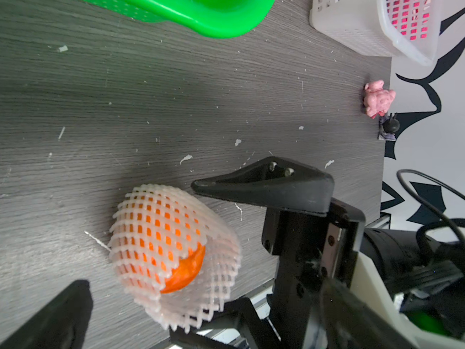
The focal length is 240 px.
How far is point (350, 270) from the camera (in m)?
0.139
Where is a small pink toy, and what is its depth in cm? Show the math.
Location: (379, 98)
Endpoints: (375, 81), (384, 115)
Size in the image = √((384 - 375)² + (115 - 81)²) = 35 px
True size ≈ 6.8 cm
Depth = focal length · true size / size in the image = 240 · 6.8 / 35 = 46.6 cm
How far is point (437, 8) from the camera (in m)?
0.400
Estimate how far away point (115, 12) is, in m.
0.191
